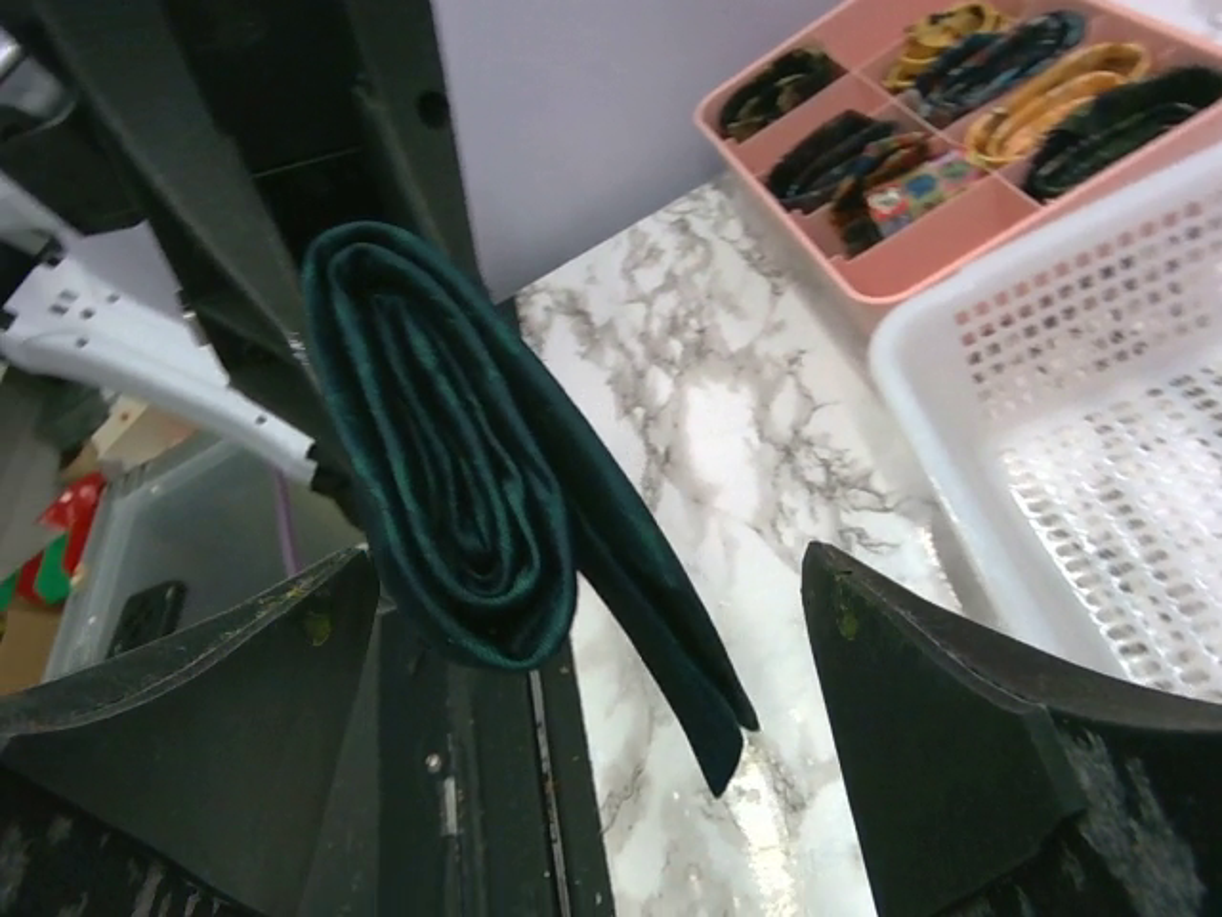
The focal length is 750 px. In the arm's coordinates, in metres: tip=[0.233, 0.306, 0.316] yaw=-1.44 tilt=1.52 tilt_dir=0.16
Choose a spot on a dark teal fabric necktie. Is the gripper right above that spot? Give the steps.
Dark teal fabric necktie: at (493, 495)
Where the gripper would land: (585, 561)
Offset right in the image ~ -0.014 m
Offset up in the image ~ 0.011 m
Image right, in the arm's axes = (cos(yaw), sin(yaw)) = (cos(-1.44), sin(-1.44)) = (0.130, -0.991)
Image up, in the arm's axes = (-sin(yaw), cos(yaw)) = (0.991, 0.130)
Move = offset right * image right + offset up * image up = -0.014 * (0.130, -0.991) + 0.011 * (0.991, 0.130) = (0.009, 0.015) m
Goal = tip + move = (0.233, 0.306) + (0.009, 0.015) = (0.242, 0.321) m
Distance to move = sqrt(0.009**2 + 0.015**2) = 0.017 m
Lined up (within 0.02 m)? 0.017 < 0.02, so yes
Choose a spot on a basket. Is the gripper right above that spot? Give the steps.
Basket: at (1051, 381)
Where the gripper would land: (585, 561)
Offset right in the image ~ 0.150 m
Offset up in the image ~ 0.210 m
Image right, in the arm's axes = (cos(yaw), sin(yaw)) = (cos(-1.44), sin(-1.44)) = (0.130, -0.991)
Image up, in the arm's axes = (-sin(yaw), cos(yaw)) = (0.991, 0.130)
Move = offset right * image right + offset up * image up = 0.150 * (0.130, -0.991) + 0.210 * (0.991, 0.130) = (0.228, -0.121) m
Goal = tip + move = (0.233, 0.306) + (0.228, -0.121) = (0.461, 0.185) m
Distance to move = sqrt(0.228**2 + (-0.121)**2) = 0.258 m
Lined up (within 0.02 m)? 0.258 >= 0.02, so no
